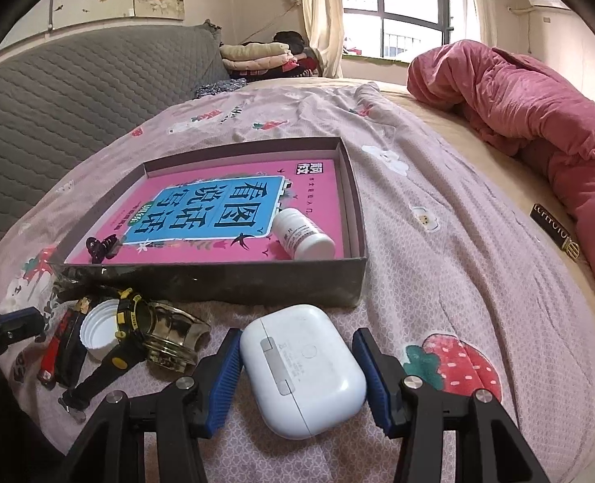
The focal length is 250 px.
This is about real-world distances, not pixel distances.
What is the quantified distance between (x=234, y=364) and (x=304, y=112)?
0.555m

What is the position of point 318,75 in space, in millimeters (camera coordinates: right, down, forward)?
(197, -1654, 2083)

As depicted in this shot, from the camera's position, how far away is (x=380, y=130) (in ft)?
1.463

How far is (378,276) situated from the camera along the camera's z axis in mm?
163

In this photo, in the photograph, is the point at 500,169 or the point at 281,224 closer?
the point at 281,224

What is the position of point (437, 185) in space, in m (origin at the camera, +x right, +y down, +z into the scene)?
(0.171, -0.073, 0.270)

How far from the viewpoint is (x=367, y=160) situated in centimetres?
29.7

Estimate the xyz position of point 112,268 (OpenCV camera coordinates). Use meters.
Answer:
(-0.135, 0.016, 0.146)

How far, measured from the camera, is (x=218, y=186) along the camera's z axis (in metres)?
0.279

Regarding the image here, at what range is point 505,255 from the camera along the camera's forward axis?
17.4 cm

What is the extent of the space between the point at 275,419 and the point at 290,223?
0.393 feet

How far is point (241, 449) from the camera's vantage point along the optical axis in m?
0.089

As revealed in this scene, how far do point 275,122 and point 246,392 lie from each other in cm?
50.8

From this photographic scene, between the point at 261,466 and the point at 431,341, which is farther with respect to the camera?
the point at 431,341

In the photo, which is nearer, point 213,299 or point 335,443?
point 335,443

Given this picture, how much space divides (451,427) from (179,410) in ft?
0.289

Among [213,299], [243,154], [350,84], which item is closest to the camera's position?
[213,299]

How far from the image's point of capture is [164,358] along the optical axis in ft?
0.382

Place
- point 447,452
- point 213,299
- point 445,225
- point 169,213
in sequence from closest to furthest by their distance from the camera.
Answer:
point 447,452 → point 213,299 → point 445,225 → point 169,213

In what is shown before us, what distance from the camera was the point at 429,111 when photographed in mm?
685

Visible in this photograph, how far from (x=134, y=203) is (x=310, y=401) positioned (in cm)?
32.6

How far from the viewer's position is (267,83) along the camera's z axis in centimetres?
131.0

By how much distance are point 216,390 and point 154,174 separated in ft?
1.209
